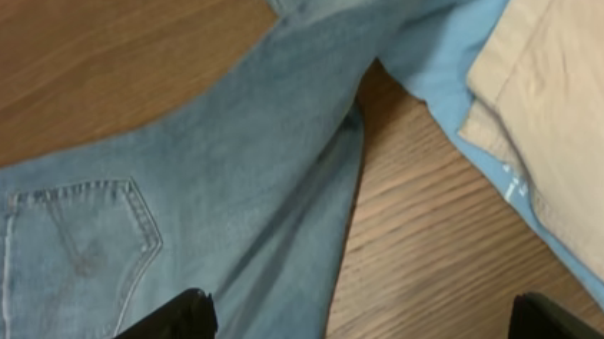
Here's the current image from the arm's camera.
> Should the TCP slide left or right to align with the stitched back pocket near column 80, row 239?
left
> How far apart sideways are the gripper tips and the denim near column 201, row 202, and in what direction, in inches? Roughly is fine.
left: 4 inches
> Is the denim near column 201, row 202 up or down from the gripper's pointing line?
down
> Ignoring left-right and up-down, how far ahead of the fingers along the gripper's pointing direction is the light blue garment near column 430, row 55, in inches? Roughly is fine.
11 inches
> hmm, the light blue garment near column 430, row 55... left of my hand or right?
right
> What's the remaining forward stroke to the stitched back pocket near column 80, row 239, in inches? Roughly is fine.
8 inches
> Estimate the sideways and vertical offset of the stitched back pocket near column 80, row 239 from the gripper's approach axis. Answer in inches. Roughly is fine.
left: 8 inches, down: 5 inches
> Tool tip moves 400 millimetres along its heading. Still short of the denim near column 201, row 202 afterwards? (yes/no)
no
